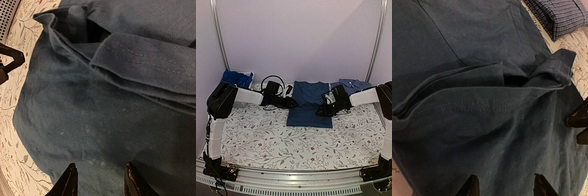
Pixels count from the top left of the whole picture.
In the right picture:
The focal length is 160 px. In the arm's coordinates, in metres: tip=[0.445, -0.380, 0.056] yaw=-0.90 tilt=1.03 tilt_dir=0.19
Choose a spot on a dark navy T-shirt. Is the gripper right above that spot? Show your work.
Dark navy T-shirt: pixel (474, 129)
Where the gripper would land: (472, 176)
Error right in the picture ≈ -0.008 m
Error up in the picture ≈ 0.040 m
Picture right, in the arm's axes = (cos(yaw), sin(yaw)) = (cos(-0.90), sin(-0.90)) = (0.622, -0.783)
Picture up, in the arm's axes = (-sin(yaw), cos(yaw)) = (0.783, 0.622)
Move = error right × picture right + error up × picture up = -0.008 × (0.622, -0.783) + 0.040 × (0.783, 0.622) = (0.026, 0.031) m
Goal = tip + move = (0.445, -0.380) + (0.026, 0.031) = (0.471, -0.349) m
Distance to move = √(0.026² + 0.031²) = 0.040 m
Lined up (within 0.02 m)? 0.040 ≥ 0.02, so no
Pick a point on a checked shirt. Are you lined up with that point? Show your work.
Checked shirt: pixel (556, 6)
Where the gripper would land: (472, 176)
Error right in the picture ≈ 0.134 m
Error up in the picture ≈ 0.302 m
Picture right, in the arm's axes = (cos(yaw), sin(yaw)) = (cos(-0.90), sin(-0.90)) = (0.622, -0.783)
Picture up, in the arm's axes = (-sin(yaw), cos(yaw)) = (0.783, 0.622)
Move = error right × picture right + error up × picture up = 0.134 × (0.622, -0.783) + 0.302 × (0.783, 0.622) = (0.320, 0.083) m
Goal = tip + move = (0.445, -0.380) + (0.320, 0.083) = (0.765, -0.297) m
Distance to move = √(0.320² + 0.083²) = 0.331 m
Lined up (within 0.02 m)? 0.331 ≥ 0.02, so no
